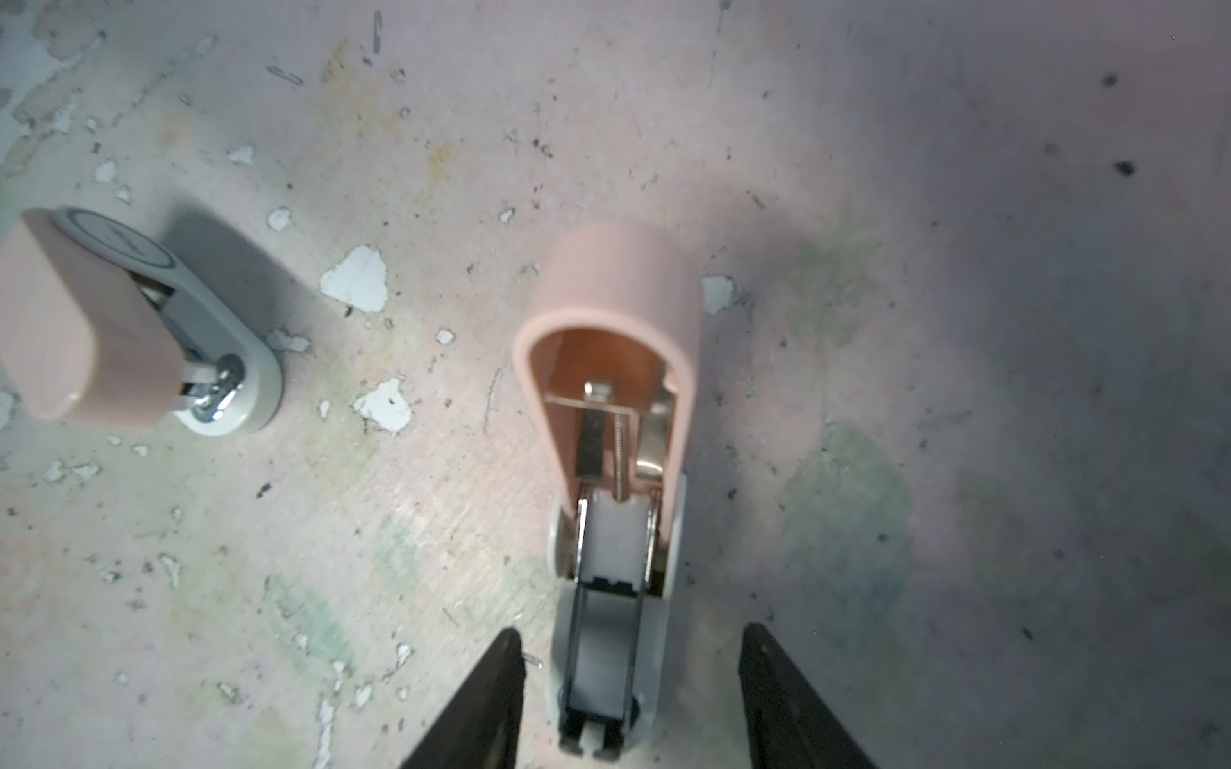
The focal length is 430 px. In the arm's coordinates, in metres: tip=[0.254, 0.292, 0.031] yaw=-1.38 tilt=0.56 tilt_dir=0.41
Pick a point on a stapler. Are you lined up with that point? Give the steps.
Stapler: at (125, 345)
Going straight down, the gripper lands at: (621, 646)
Gap right in the image: about -0.106 m
Gap up in the image: about 0.062 m
Image right, in the arm's axes = (cos(yaw), sin(yaw)) = (cos(-1.38), sin(-1.38)) = (0.190, -0.982)
Image up, in the arm's axes = (-sin(yaw), cos(yaw)) = (0.982, 0.190)
Move = gap right * image right + gap up * image up = -0.106 * (0.190, -0.982) + 0.062 * (0.982, 0.190) = (0.041, 0.116) m
New position = tip + move = (0.254, 0.292) + (0.041, 0.116) = (0.295, 0.408) m
Distance to move = sqrt(0.041^2 + 0.116^2) = 0.123 m
Lined up (within 0.02 m)? 0.123 >= 0.02, so no
